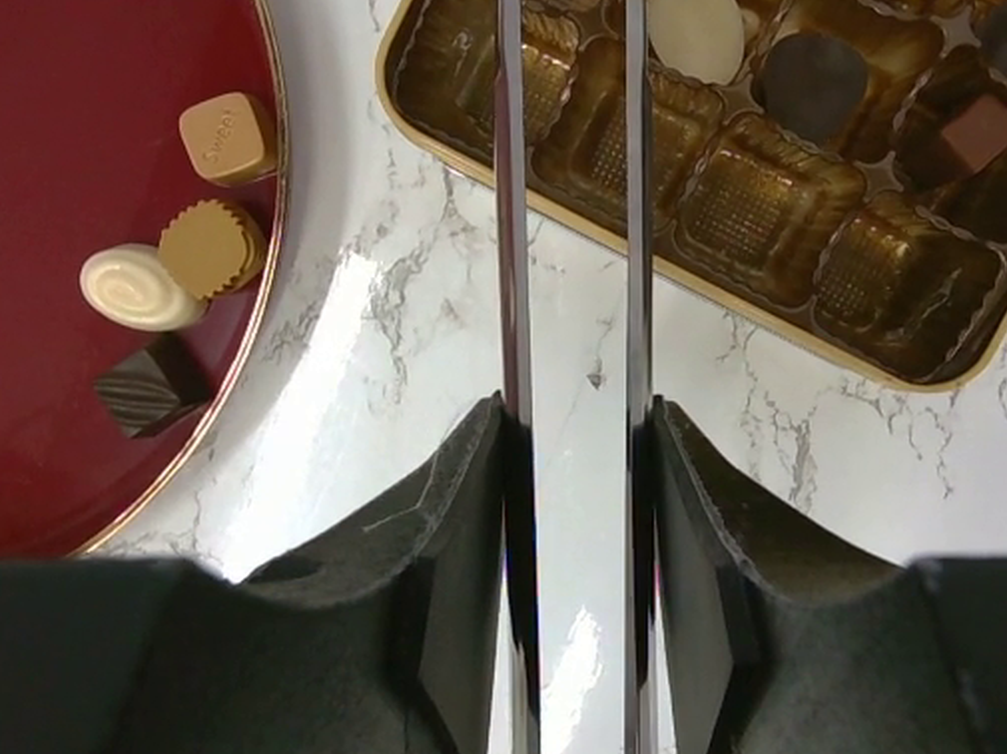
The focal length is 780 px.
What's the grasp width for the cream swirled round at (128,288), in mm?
Approximately 33 mm.
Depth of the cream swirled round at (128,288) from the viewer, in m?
Approximately 0.246 m.
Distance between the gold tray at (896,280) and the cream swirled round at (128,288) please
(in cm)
It's about 24.7 cm.
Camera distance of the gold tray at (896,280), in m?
It's 0.254 m away.
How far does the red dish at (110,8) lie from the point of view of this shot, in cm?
About 25.4 cm from the camera.
